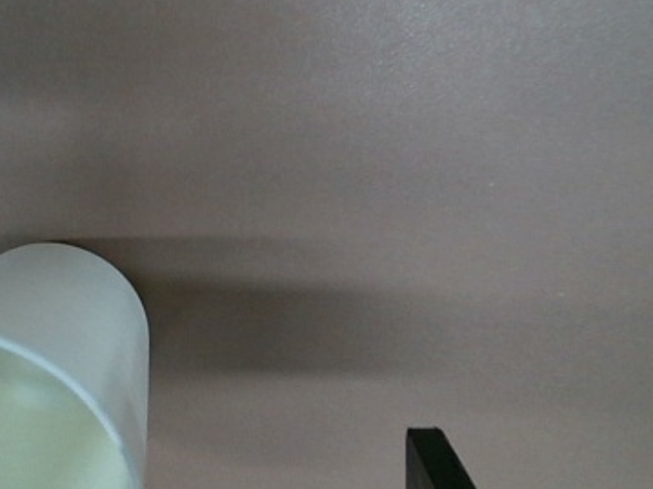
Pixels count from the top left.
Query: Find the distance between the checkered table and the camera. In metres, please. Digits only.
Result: not in the image
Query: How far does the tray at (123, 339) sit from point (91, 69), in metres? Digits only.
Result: not in this picture
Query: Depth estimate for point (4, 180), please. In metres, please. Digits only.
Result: 0.191
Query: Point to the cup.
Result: (48, 471)
